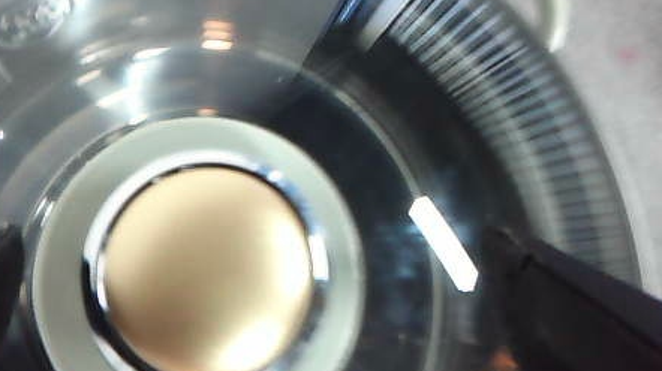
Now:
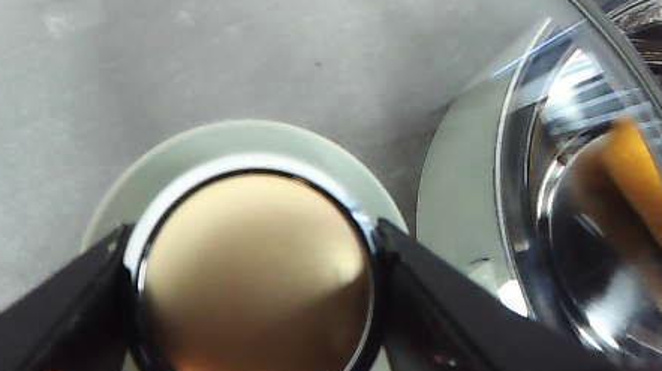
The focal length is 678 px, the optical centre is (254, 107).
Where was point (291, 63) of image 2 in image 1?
out of view
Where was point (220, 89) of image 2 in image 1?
out of view
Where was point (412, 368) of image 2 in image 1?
on the gripper
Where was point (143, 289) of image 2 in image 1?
moved
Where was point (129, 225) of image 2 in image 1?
on the gripper
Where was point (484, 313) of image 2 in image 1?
on the gripper
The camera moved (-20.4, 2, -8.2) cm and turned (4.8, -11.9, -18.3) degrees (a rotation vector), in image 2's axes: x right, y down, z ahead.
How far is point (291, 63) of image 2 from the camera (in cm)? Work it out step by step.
Match in image 1: out of view, so can't triangulate
Depth ≈ 43.0 cm
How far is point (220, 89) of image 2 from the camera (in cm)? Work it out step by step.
Match in image 1: out of view, so can't triangulate
Depth ≈ 42.4 cm
